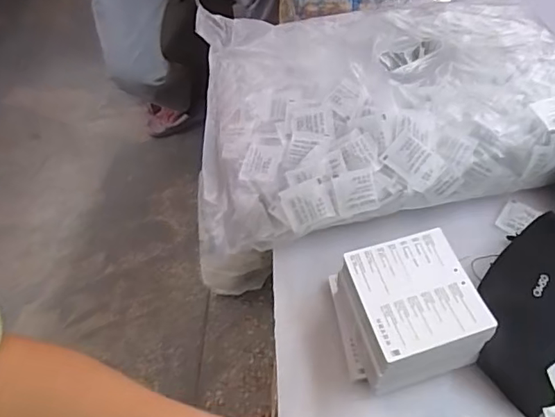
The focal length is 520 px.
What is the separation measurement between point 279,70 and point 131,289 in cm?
102.4

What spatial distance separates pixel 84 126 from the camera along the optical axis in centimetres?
204.1

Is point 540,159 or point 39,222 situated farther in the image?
point 39,222

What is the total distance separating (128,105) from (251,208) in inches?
63.36

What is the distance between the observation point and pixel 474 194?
0.507 m

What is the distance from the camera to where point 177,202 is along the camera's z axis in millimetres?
1690

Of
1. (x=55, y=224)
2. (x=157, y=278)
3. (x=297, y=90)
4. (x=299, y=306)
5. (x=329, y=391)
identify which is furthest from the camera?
(x=55, y=224)

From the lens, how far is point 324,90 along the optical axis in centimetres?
53.1

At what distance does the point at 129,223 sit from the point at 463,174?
127.8 cm

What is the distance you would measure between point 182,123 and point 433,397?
5.196 ft

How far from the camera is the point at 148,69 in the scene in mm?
1424

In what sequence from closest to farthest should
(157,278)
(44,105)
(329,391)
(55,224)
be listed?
(329,391) → (157,278) → (55,224) → (44,105)

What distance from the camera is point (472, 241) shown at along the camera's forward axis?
1.633 feet

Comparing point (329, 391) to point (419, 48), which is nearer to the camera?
point (329, 391)

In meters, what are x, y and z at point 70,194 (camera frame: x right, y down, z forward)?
(-0.624, -0.046, 1.728)

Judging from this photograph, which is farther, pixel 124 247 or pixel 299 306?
pixel 124 247

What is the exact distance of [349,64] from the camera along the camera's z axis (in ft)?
1.772

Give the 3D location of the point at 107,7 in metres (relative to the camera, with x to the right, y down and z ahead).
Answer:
(-0.410, -0.497, 1.339)

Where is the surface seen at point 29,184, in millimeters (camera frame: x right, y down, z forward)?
(-750, -79, 1752)

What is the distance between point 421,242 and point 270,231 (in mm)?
150

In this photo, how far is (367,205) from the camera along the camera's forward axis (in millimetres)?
486

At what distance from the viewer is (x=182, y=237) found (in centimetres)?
160.8

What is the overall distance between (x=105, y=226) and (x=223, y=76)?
109.2 centimetres
